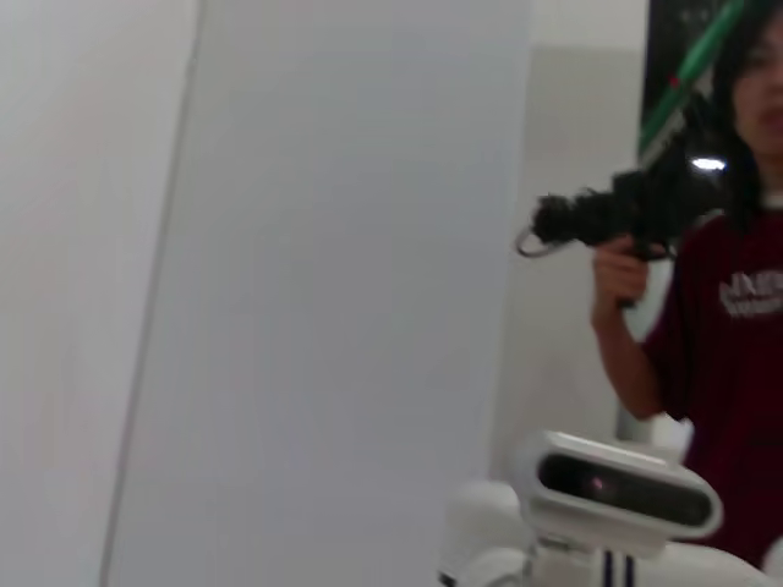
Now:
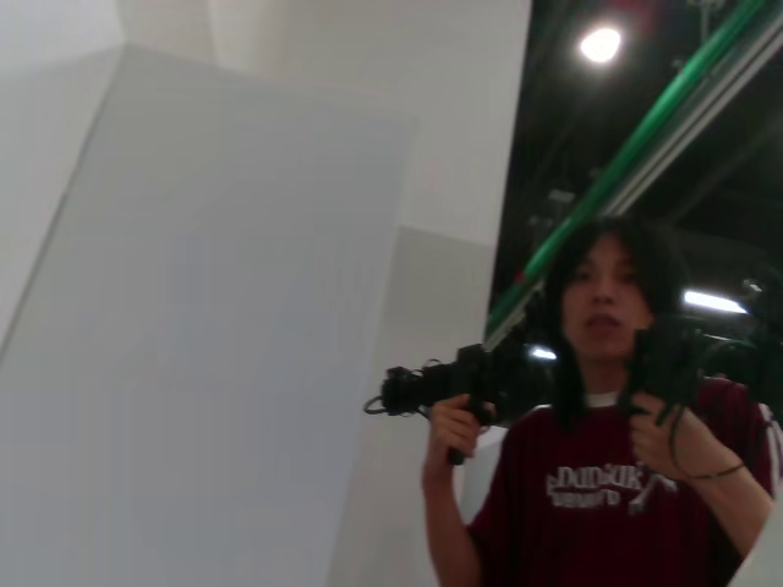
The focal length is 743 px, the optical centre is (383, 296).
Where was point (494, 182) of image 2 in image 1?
out of view
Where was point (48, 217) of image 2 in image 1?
[180, 91]
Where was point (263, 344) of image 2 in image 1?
[404, 190]
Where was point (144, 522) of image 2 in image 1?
[319, 369]
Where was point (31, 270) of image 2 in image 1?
[175, 147]
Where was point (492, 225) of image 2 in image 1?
[638, 27]
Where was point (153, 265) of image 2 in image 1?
[286, 125]
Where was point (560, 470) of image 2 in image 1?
[735, 278]
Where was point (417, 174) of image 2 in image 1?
out of view
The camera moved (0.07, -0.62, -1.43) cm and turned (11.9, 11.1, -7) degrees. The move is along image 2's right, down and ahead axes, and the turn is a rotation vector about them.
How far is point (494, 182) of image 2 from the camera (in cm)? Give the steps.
In image 1: out of view, so can't triangulate
Estimated depth ≈ 231.5 cm
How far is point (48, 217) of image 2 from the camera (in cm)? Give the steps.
In image 1: (180, 91)
Lens distortion: small
With the camera's turn undone = (180, 91) rotated by (-11.9, -11.1, 7) degrees = (45, 209)
Shift in y = 209 - 217 = -8 px, too small to triangulate
Estimated depth ≈ 81.7 cm
